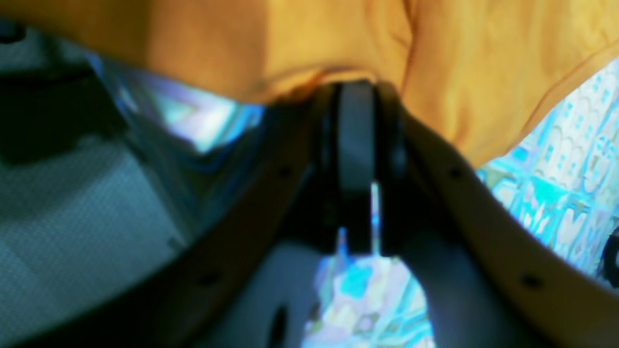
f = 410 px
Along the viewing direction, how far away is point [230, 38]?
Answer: Depth: 9.1 cm.
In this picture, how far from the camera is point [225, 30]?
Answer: Somewhere near 9.0 cm.
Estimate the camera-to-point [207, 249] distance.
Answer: About 6.7 cm from the camera.
